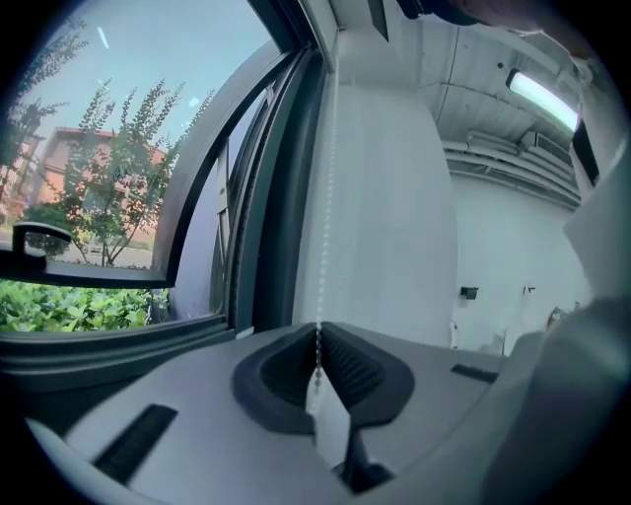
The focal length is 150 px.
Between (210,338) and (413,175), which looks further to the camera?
(413,175)

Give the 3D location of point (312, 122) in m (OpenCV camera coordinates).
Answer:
(-0.007, -0.250, 0.236)

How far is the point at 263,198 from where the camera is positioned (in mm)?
196

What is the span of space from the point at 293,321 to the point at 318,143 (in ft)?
1.070

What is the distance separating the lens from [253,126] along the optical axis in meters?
0.259

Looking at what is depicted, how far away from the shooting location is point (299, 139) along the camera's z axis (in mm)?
224

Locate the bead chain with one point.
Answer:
(329, 196)

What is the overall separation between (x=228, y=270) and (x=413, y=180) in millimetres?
290

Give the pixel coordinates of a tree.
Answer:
(118, 186)

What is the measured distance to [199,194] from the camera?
0.264m

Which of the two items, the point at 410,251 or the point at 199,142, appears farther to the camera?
the point at 199,142

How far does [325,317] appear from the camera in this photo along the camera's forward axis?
21.0 cm

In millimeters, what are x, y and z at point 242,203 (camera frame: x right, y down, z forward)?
(-96, -62, 178)

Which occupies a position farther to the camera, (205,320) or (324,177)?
(324,177)

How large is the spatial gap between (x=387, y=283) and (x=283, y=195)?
0.647 ft

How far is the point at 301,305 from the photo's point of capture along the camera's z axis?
0.224 meters

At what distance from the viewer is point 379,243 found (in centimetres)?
19.7

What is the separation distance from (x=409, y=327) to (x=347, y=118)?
0.385 meters

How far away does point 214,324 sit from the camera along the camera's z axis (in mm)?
150
